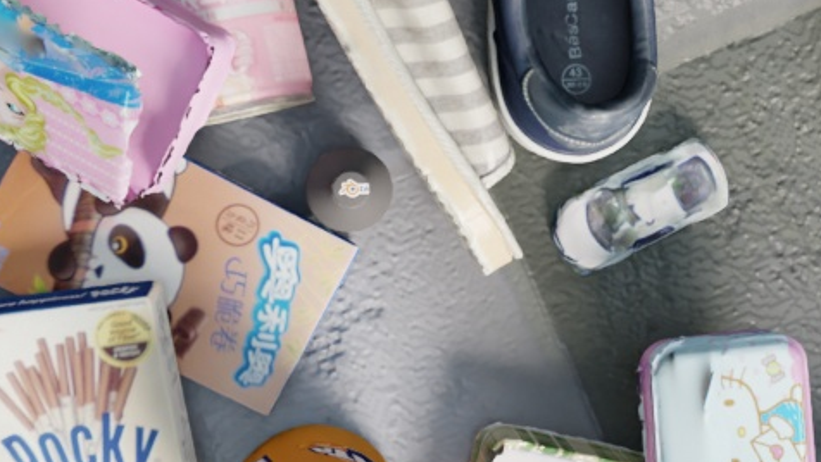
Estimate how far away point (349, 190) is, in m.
0.670
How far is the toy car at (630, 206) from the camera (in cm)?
75.7
